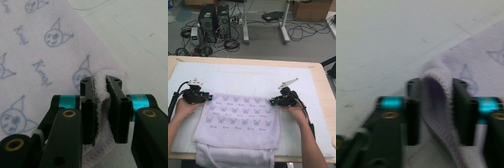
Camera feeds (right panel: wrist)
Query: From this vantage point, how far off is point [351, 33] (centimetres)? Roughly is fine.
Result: 13 centimetres
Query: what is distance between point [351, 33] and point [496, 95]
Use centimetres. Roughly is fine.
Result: 13 centimetres
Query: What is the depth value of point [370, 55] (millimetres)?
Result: 126 millimetres
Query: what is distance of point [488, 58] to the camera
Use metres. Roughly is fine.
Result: 0.13 metres
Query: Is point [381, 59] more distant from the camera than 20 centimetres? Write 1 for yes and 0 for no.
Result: 0
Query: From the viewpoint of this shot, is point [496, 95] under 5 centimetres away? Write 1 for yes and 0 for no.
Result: 0
